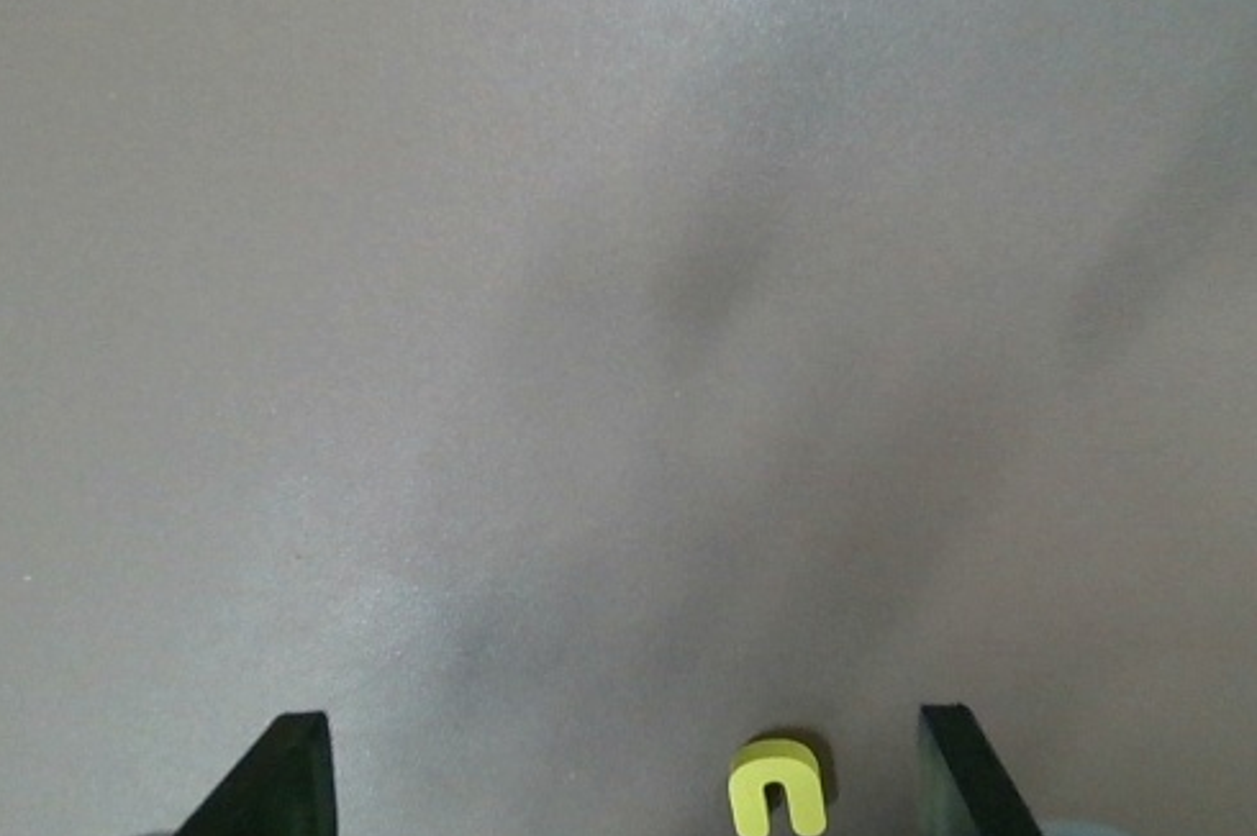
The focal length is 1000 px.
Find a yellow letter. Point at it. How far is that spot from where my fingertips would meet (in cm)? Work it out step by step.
Where the fingertips would meet: at (627, 722), depth ≈ 16.4 cm
Yellow letter: at (776, 760), depth ≈ 24.7 cm
Ahead = object depth − fingertip depth = 24.7 − 16.4 = 8.3 cm
Right of the fingertips ≈ 3.2 cm
Down from the fingertips ≈ 4.0 cm
Total distance = √(ahead² + right² + down²) = √(8.3² + 3.2² + 4.0²) = 9.8 cm
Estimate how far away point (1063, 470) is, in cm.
23.2
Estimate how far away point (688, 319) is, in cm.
23.0
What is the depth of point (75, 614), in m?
0.262
